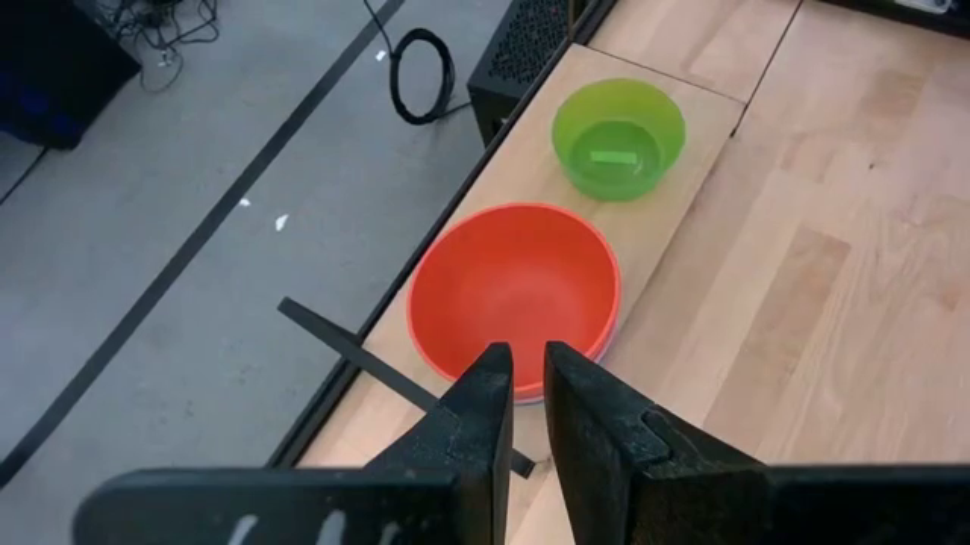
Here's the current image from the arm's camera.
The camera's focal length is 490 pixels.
In this image, the depth of the red bowl @ (516, 295) is roughly 394 mm.
